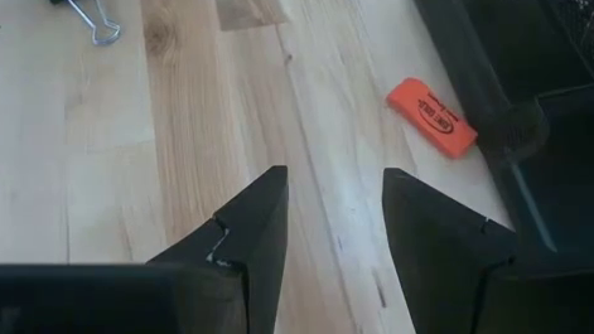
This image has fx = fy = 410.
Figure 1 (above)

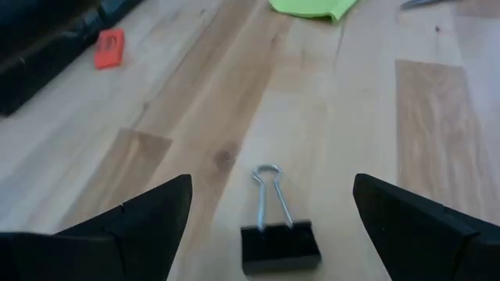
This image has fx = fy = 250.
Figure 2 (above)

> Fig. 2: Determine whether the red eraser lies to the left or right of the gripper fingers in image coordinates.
left
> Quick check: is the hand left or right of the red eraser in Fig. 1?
left
